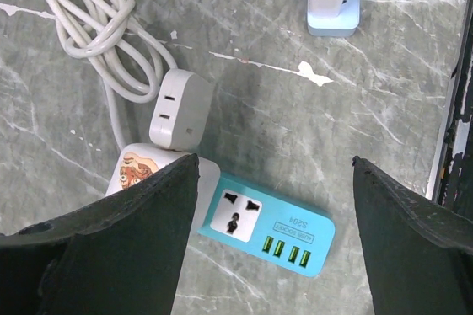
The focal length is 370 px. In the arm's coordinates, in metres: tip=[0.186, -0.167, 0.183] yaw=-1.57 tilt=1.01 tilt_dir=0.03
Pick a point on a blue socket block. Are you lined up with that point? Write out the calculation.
Blue socket block: pixel (262, 223)
Where the gripper would land if it went straight down: (293, 165)
Error right in the image ≈ -0.023 m
Error up in the image ≈ -0.046 m
Image right, in the arm's axes = (cos(yaw), sin(yaw)) = (cos(-1.57), sin(-1.57)) = (0.001, -1.000)
Image up, in the arm's axes = (-sin(yaw), cos(yaw)) = (1.000, 0.001)
Move = error right * image right + error up * image up = -0.023 * (0.001, -1.000) + (-0.046) * (1.000, 0.001) = (-0.046, 0.023) m
Target = tip + move = (0.186, -0.167) + (-0.046, 0.023) = (0.140, -0.144) m
Length of the move = sqrt((-0.046)^2 + 0.023^2) = 0.051 m
Lined up (within 0.02 m)? 0.051 >= 0.02, so no
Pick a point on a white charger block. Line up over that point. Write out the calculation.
White charger block: pixel (142, 160)
Where the gripper would land if it went straight down: (293, 165)
Error right in the image ≈ -0.093 m
Error up in the image ≈ 0.002 m
Image right, in the arm's axes = (cos(yaw), sin(yaw)) = (cos(-1.57), sin(-1.57)) = (0.001, -1.000)
Image up, in the arm's axes = (-sin(yaw), cos(yaw)) = (1.000, 0.001)
Move = error right * image right + error up * image up = -0.093 * (0.001, -1.000) + 0.002 * (1.000, 0.001) = (0.002, 0.093) m
Target = tip + move = (0.186, -0.167) + (0.002, 0.093) = (0.188, -0.074) m
Length of the move = sqrt(0.002^2 + 0.093^2) = 0.093 m
Lined up before the move (within 0.02 m)? 0.093 >= 0.02, so no
